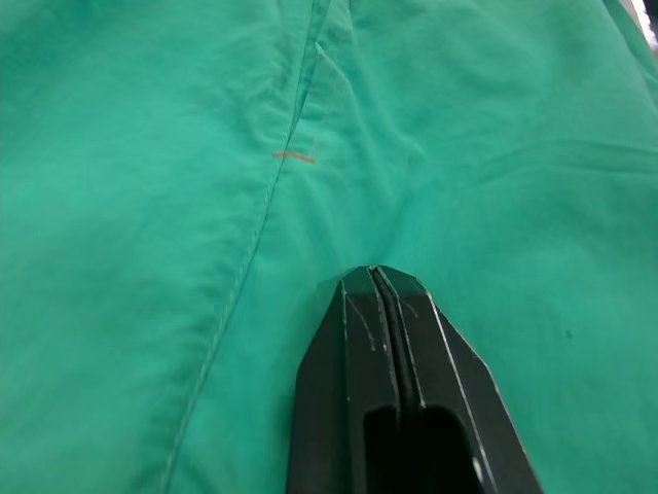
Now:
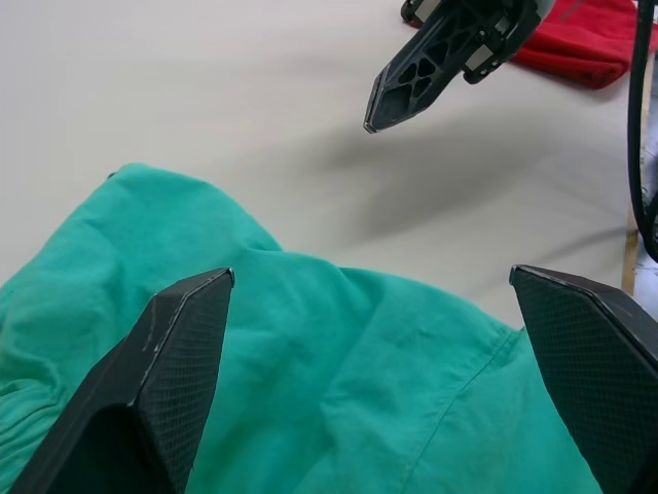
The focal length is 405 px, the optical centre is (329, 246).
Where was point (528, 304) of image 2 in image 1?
on the gripper
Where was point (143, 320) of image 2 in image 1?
on the gripper
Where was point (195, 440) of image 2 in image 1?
on the gripper
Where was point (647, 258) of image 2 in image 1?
out of view
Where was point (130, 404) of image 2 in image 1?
on the gripper
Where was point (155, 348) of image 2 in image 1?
on the gripper
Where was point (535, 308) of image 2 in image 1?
on the gripper
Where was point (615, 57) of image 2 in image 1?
out of view
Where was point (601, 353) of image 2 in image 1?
on the gripper
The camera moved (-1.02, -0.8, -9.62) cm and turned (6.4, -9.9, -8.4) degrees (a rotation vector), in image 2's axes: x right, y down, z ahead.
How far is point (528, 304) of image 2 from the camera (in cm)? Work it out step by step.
Match in image 1: it moves with the camera, so can't triangulate
Estimated depth ≈ 9.4 cm
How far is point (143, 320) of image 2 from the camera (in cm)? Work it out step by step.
Match in image 1: it moves with the camera, so can't triangulate
Estimated depth ≈ 6.9 cm
